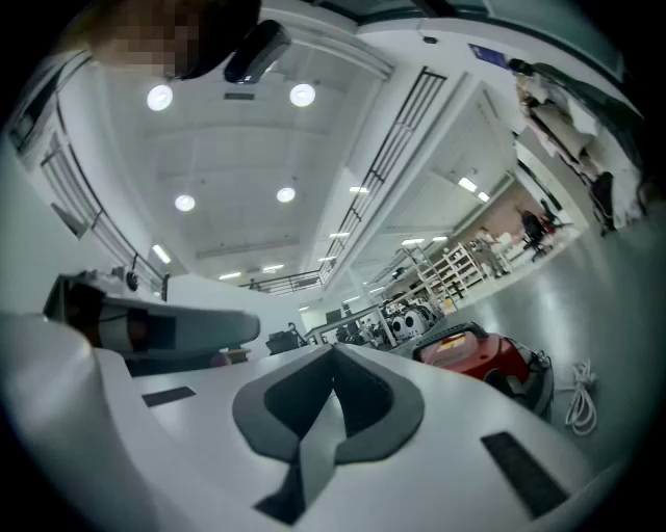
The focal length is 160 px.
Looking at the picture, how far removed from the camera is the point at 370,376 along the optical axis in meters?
0.069

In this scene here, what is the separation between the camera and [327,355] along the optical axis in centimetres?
9.5

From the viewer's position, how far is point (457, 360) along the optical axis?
174mm

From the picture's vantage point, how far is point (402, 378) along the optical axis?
6.0 centimetres

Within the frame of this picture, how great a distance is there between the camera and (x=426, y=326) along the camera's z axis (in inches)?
80.98

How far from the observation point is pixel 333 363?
97 mm

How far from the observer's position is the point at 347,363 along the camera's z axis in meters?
0.089

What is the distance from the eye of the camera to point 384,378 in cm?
6.2
